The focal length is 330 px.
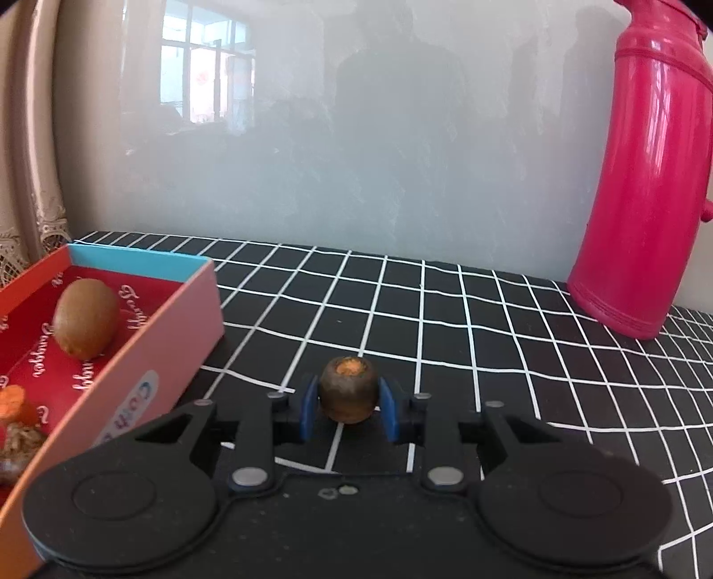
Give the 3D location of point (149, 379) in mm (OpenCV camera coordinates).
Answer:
(-98, 37, 140)

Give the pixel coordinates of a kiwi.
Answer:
(86,317)

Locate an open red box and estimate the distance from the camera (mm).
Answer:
(178, 338), 166 mm

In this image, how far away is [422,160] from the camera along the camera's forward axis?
12.89 inches

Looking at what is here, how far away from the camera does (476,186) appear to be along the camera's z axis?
0.329 m

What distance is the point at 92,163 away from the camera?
393 mm

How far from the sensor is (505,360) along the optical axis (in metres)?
0.217

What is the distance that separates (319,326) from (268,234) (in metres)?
0.210

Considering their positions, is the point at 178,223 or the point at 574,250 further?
the point at 178,223

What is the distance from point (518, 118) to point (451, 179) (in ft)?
0.351

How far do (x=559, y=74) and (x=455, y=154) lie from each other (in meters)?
0.166

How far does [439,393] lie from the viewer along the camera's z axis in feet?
0.625

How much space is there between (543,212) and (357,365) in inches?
12.39

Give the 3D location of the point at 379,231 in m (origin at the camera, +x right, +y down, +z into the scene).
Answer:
(0.036, -0.083, 0.378)

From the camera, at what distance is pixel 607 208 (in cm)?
24.2

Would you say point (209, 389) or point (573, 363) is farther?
point (573, 363)

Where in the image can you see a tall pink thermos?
[646,178]

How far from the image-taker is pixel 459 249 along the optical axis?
36.9cm

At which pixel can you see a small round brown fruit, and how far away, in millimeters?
[348, 396], 135 millimeters

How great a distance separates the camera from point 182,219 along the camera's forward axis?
418 mm

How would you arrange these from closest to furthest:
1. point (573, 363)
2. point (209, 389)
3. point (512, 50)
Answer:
point (209, 389), point (573, 363), point (512, 50)

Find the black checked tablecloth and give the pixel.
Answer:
[445,320]
